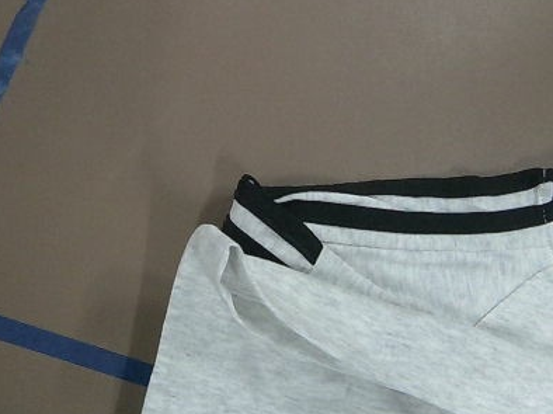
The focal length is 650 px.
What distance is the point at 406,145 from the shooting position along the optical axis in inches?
13.61

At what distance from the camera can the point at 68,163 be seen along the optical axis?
29.8 centimetres

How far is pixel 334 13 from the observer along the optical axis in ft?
1.134

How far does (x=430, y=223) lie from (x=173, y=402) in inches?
6.07

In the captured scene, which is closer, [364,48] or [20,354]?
[20,354]

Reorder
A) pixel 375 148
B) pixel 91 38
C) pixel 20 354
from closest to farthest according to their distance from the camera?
1. pixel 20 354
2. pixel 91 38
3. pixel 375 148

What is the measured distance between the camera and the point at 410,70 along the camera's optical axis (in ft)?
1.158

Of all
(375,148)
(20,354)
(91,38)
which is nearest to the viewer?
(20,354)

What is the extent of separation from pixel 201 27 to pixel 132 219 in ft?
0.339

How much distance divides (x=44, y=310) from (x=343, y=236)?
0.145 meters

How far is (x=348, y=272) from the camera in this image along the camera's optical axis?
32.5cm

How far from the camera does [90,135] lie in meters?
0.302

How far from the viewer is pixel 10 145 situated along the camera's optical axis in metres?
0.292

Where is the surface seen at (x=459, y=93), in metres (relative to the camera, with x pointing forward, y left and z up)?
(0.359, -0.100, 0.062)

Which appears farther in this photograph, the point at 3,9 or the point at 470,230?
the point at 470,230

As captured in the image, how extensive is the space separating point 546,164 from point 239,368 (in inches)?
8.00

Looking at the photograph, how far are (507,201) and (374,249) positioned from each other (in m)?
0.081

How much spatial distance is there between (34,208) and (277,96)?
0.427 ft

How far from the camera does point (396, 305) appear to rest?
326 mm

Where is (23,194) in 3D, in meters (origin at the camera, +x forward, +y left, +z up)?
(0.291, 0.115, 0.006)

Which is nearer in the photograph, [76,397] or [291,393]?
[76,397]

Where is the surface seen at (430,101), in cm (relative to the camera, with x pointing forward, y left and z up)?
(35.3, -8.2, 5.7)

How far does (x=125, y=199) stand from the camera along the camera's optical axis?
0.303 m
